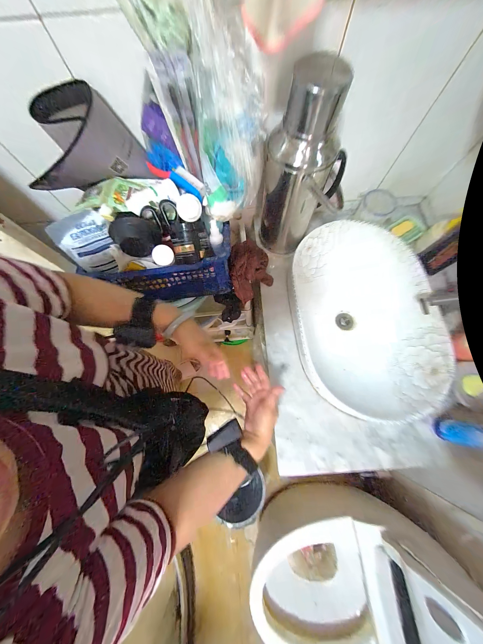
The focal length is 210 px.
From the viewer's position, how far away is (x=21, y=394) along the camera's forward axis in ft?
0.675

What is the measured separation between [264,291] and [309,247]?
0.671 ft

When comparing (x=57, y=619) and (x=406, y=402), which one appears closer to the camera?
(x=57, y=619)

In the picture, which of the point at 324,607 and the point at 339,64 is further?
the point at 324,607

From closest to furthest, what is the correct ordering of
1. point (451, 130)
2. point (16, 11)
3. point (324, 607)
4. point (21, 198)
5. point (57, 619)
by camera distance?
point (57, 619), point (16, 11), point (451, 130), point (21, 198), point (324, 607)

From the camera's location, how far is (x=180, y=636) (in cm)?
87.8

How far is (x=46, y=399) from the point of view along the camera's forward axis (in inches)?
8.87

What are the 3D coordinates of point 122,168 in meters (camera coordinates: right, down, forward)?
(-0.272, -0.348, 0.470)

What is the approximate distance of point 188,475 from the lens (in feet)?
1.364

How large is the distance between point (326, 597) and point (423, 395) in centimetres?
91.4

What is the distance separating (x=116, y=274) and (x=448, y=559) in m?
1.246

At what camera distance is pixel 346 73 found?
0.351 m

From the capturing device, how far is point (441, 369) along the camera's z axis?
1.810 ft

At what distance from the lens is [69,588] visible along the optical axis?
0.562ft

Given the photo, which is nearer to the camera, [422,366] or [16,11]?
[16,11]

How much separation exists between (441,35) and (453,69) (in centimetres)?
7.6

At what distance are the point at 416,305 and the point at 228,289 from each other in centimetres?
56.4

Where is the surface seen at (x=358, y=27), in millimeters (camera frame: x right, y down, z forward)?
(206, -518, 363)

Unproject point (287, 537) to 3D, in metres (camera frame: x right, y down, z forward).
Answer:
(0.167, 0.787, 0.757)

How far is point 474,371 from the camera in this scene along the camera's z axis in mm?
548

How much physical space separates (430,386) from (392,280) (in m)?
0.328

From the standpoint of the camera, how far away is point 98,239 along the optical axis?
0.478 m

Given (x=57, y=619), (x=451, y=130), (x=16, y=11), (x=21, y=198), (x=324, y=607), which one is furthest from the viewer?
(x=324, y=607)
